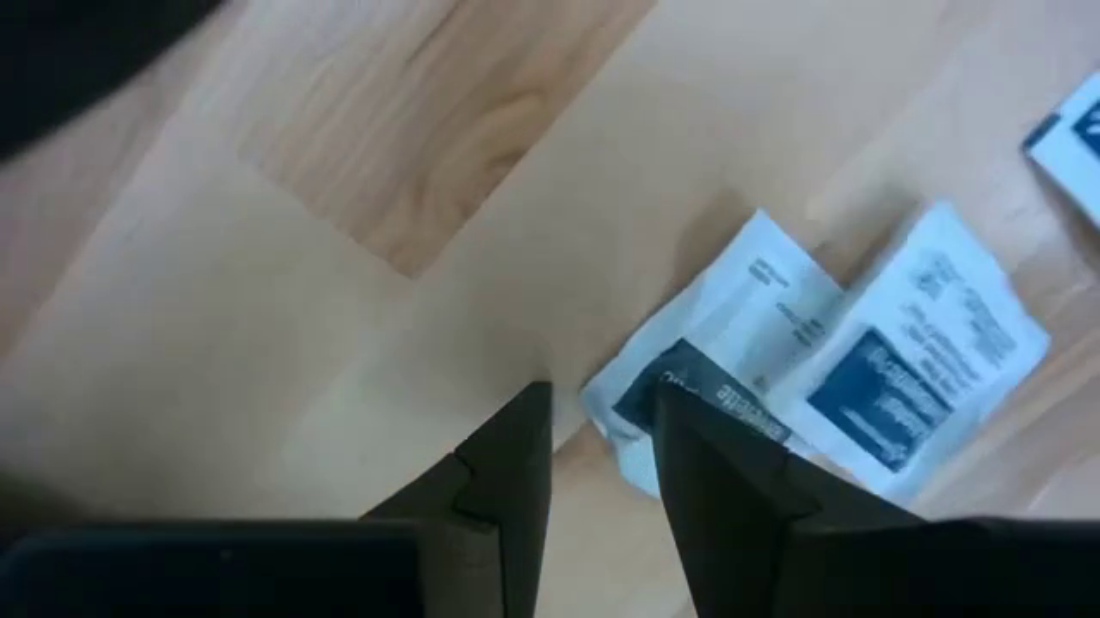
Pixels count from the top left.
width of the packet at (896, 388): 5.0 centimetres.
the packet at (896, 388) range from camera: 11.2 centimetres.
